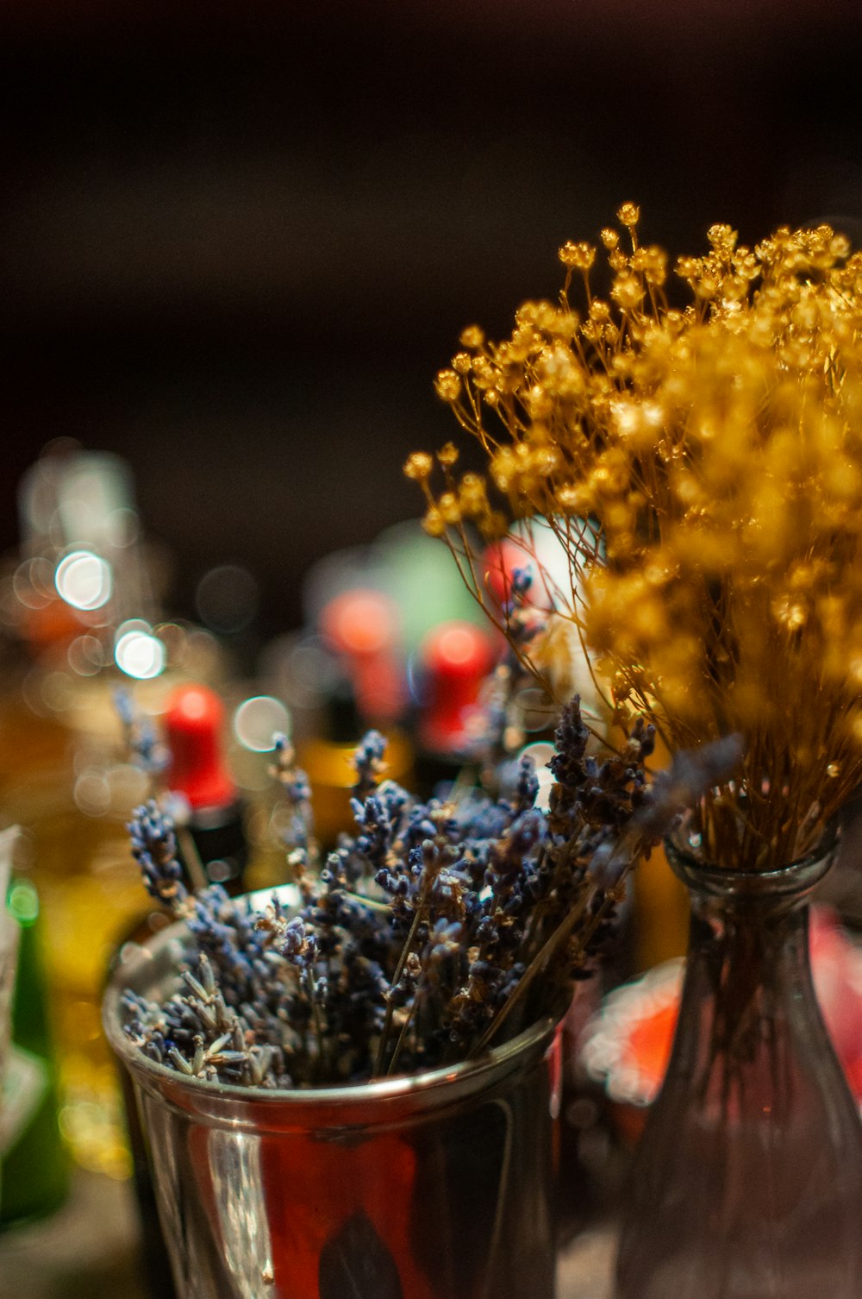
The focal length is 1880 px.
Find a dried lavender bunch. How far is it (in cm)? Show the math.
Pixel: (412, 921)
Edges: (131, 1036), (733, 760)
Apparent size = √((733 − 131)² + (1036 − 760)²) = 662 px
Real size ≈ 14.7 cm
Depth = focal length × real size ÷ apparent size = 1880 × 14.7 ÷ 662 = 41.7 cm
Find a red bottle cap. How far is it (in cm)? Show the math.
Pixel: (452, 680)
Edges: (438, 752), (464, 623)
Apparent size = √((464 − 438)² + (752 − 623)²) = 132 px
Real size ≈ 4.3 cm
Depth = focal length × real size ÷ apparent size = 1880 × 4.3 ÷ 132 = 61.2 cm
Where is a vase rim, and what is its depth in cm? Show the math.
Pixel: (297, 1099)
Edges: (103, 1013), (543, 1049)
Apparent size = √((543 − 103)² + (1049 − 1013)²) = 441 px
Real size ≈ 9.4 cm
Depth = focal length × real size ÷ apparent size = 1880 × 9.4 ÷ 441 = 40.1 cm
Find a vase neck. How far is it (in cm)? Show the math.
Pixel: (746, 882)
Edges: (674, 872), (817, 883)
Apparent size = √((817 − 674)² + (883 − 872)²) = 143 px
Real size ≈ 3.2 cm
Depth = focal length × real size ÷ apparent size = 1880 × 3.2 ÷ 143 = 42.1 cm
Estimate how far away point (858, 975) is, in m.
0.59
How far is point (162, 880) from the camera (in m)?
0.44
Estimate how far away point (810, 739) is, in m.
0.40
